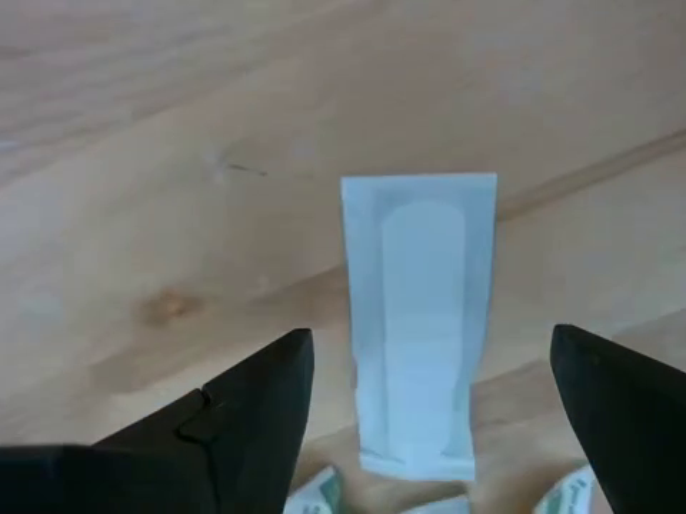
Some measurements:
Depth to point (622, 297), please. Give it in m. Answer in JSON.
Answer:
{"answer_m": 0.11}
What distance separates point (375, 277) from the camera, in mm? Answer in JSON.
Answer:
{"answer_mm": 110}
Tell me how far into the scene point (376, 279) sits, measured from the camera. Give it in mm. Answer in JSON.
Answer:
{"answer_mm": 110}
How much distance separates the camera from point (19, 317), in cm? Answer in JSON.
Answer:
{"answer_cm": 12}
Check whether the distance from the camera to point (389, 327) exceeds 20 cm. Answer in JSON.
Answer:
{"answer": false}
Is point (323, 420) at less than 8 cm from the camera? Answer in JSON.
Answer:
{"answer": false}
